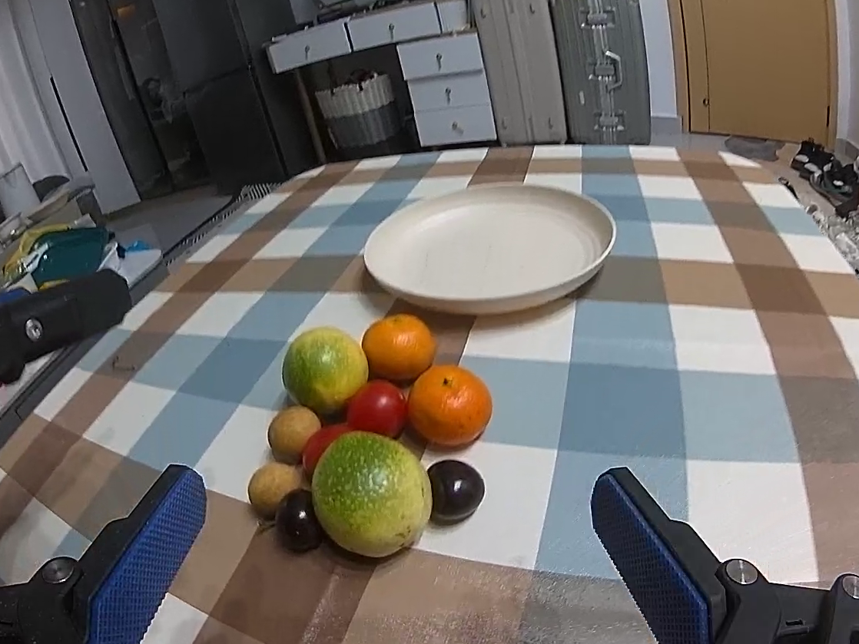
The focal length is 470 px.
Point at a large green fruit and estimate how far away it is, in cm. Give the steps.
Location: (369, 487)
Endpoints: (314, 474), (429, 516)
Span in pixels = sqrt((429 - 314)^2 + (516 - 474)^2) = 122 px
Actual span ≈ 4.8 cm
Depth = focal length * actual span / span in pixels = 470 * 4.8 / 122 = 18.5 cm
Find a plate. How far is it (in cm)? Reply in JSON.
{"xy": [489, 248], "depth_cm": 38.3}
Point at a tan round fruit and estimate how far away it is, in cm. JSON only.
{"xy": [275, 480], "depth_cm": 21.1}
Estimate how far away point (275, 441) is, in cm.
23.9
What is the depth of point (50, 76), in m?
2.404
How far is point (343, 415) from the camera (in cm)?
25.1
